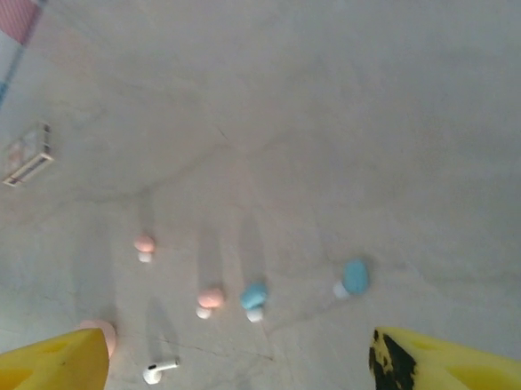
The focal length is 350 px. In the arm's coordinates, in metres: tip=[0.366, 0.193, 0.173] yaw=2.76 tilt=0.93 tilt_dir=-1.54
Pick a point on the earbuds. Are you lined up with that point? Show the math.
Earbuds: pixel (154, 376)
Spot straight below the gripper: (356, 346)
Offset right in the picture: about -0.162 m
Offset up in the picture: about -0.022 m
Picture right, in the arm's axes = (cos(yaw), sin(yaw)) = (cos(2.76), sin(2.76)) = (-0.928, 0.372)
Picture up, in the arm's axes = (-sin(yaw), cos(yaw)) = (-0.372, -0.928)
Move = offset right * picture right + offset up * picture up = -0.162 * (-0.928, 0.372) + (-0.022) * (-0.372, -0.928) = (0.159, -0.040) m
New position = tip + move = (0.366, 0.193) + (0.159, -0.040) = (0.525, 0.153) m
Length of the move = sqrt(0.159^2 + (-0.040)^2) = 0.164 m
Lined up (within 0.02 m)? 0.164 >= 0.02, so no
